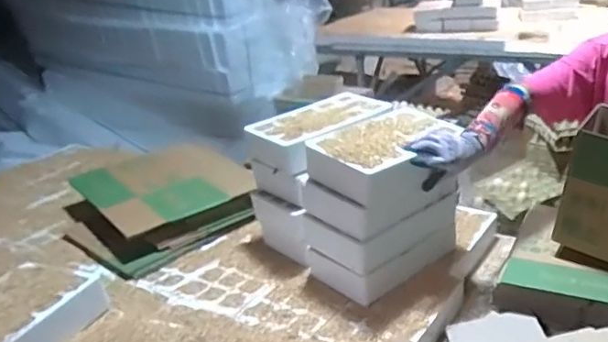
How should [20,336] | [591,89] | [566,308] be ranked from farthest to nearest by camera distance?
[591,89]
[566,308]
[20,336]

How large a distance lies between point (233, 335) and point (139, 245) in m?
0.37

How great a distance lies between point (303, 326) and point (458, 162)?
1.435 ft

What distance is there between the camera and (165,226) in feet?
4.48

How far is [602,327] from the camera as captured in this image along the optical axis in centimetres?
97.4

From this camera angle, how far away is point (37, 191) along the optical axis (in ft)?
5.71

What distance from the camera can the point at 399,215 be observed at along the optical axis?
107.5 cm

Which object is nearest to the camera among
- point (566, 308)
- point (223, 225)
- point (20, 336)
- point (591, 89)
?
point (20, 336)

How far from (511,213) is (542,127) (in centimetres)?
42.8

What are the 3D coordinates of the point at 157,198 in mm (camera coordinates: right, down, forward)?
(-335, 69, 1411)

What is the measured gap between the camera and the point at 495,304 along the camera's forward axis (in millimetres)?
1092

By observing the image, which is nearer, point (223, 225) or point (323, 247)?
point (323, 247)

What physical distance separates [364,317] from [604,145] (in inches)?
22.52

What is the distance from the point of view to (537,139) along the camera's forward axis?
7.108ft

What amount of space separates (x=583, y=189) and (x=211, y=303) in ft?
2.59

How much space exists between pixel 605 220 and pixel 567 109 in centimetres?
29.7

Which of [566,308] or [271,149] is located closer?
[566,308]

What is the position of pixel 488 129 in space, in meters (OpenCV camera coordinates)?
(0.375, -0.085, 1.105)

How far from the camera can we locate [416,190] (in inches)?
42.43

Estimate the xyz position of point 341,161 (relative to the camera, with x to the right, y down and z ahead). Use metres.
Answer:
(0.071, -0.016, 1.033)

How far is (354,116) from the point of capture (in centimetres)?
125.8

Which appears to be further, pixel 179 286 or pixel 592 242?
pixel 179 286

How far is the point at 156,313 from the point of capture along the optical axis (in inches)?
45.22
